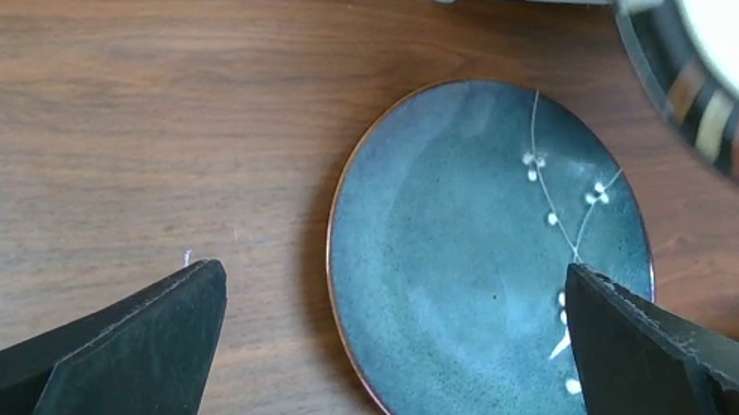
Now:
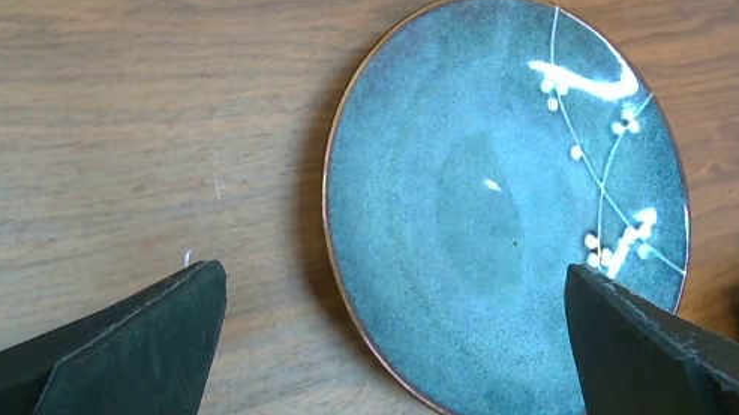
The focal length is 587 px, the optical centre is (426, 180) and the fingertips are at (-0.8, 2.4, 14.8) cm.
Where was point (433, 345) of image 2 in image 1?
[417, 382]
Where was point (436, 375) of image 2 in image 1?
[418, 409]
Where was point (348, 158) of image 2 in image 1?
[350, 211]
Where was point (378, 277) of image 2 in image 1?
[371, 317]
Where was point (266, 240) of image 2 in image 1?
[274, 280]
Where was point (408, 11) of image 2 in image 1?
[409, 89]
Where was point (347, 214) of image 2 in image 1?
[346, 260]
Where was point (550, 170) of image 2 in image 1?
[529, 232]
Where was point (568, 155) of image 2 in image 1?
[545, 220]
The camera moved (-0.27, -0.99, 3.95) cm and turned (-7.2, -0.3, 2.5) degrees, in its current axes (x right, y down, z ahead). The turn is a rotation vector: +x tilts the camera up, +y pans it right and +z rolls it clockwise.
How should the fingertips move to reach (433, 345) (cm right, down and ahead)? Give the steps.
Match in image 1: (417, 382)
Lens distortion: small
Without the rotation = (417, 382) rotated by (7.2, 0.3, -2.5) degrees = (427, 303)
Shift in y = 303 - 345 = -42 px
Pixels from centre = 303 - 180 = 123 px
Depth = (focal length * move down - pixels from centre * move ahead) / shift = (587 * (-0.99) - 123 * 3.95) / (-42) = (-581.13 - 485.85) / (-42) = -1066.98 / (-42) = 25.4 cm
Right of the camera = (x - centre x) * depth / focal length = (433 - 426) * 25.4 / 587 = 0.3 cm
Down from the camera = (y - centre y) * depth / focal length = (345 - 180) * 25.4 / 587 = 7.1 cm
Offset = (right, down, depth) - fingertips = (0.3, 7.1, 25.4) - (-0.8, 2.4, 14.8) = (1.1, 4.7, 10.6) cm
If I closed now, would that point be between the fingertips? no
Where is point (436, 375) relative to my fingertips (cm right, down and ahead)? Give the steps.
Match in image 1: (418, 409)
Lens distortion: small
Without the rotation = (418, 409) rotated by (7.2, 0.3, -2.5) degrees = (429, 328)
Shift in y = 328 - 375 = -47 px
Pixels from centre = 328 - 180 = 148 px
Depth = (focal length * move down - pixels from centre * move ahead) / shift = (587 * (-0.99) - 148 * 3.95) / (-47) = (-581.13 - 584.6) / (-47) = -1165.73 / (-47) = 24.8 cm
Right of the camera = (x - centre x) * depth / focal length = (436 - 426) * 24.8 / 587 = 0.4 cm
Down from the camera = (y - centre y) * depth / focal length = (375 - 180) * 24.8 / 587 = 8.2 cm
Offset = (right, down, depth) - fingertips = (0.4, 8.2, 24.8) - (-0.8, 2.4, 14.8) = (1.2, 5.8, 10.0) cm
If I closed now, would that point be between the fingertips? no
